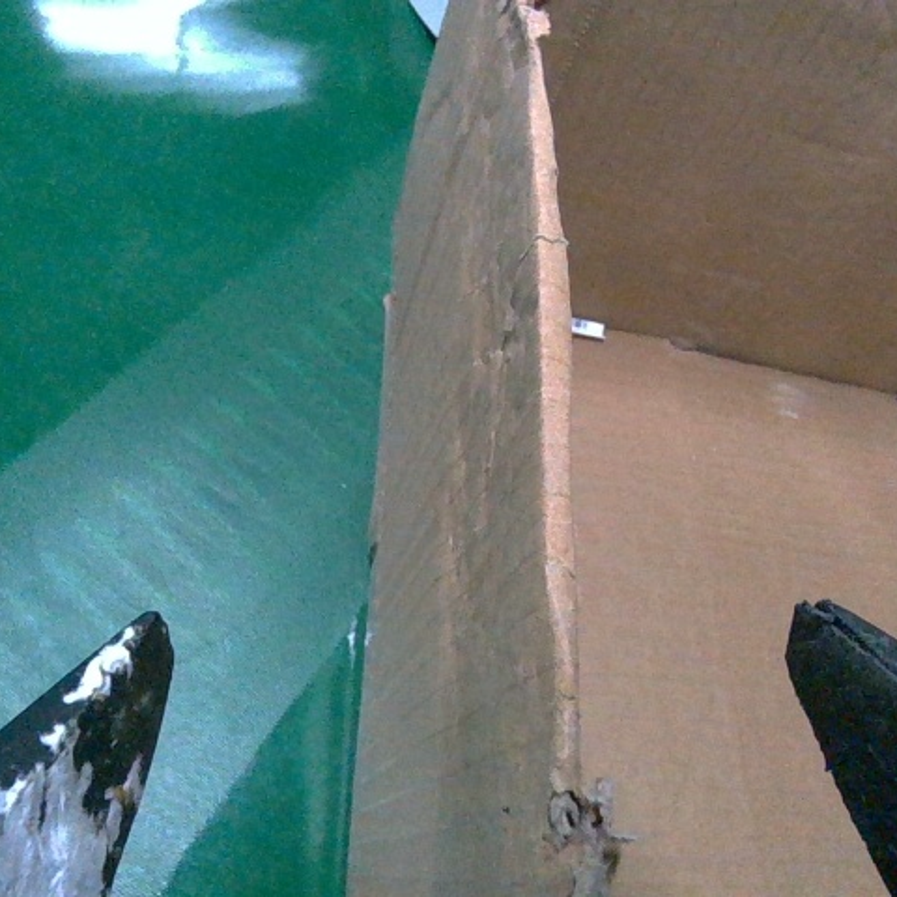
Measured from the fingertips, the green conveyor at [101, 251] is 13.5 inches away.
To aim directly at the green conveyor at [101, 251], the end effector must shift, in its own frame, down.
